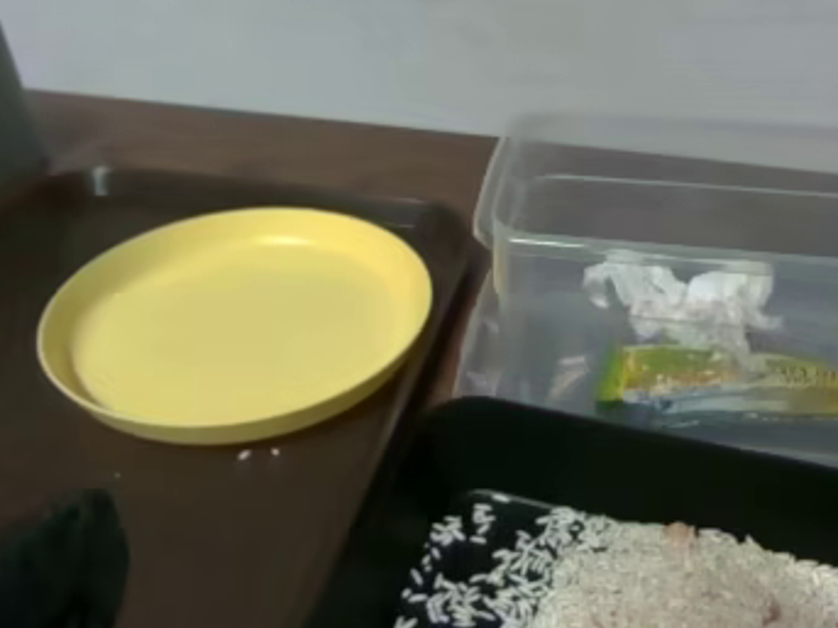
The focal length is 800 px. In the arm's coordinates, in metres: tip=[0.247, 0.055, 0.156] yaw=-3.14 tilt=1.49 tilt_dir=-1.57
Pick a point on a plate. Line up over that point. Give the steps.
Plate: at (238, 323)
Spot straight below the gripper: below the picture
Error right in the picture ≈ -0.135 m
Error up in the picture ≈ 0.266 m
Picture right, in the arm's axes = (cos(yaw), sin(yaw)) = (cos(-3.14), sin(-3.14)) = (-1.000, -0.002)
Picture up, in the arm's axes = (-sin(yaw), cos(yaw)) = (0.002, -1.000)
Move = error right * picture right + error up * picture up = -0.135 * (-1.000, -0.002) + 0.266 * (0.002, -1.000) = (0.136, -0.266) m
Target = tip + move = (0.247, 0.055) + (0.136, -0.266) = (0.383, -0.211) m
Distance to move = sqrt(0.136^2 + (-0.266)^2) = 0.299 m
Already lined up (within 0.02 m)? 0.299 >= 0.02, so no
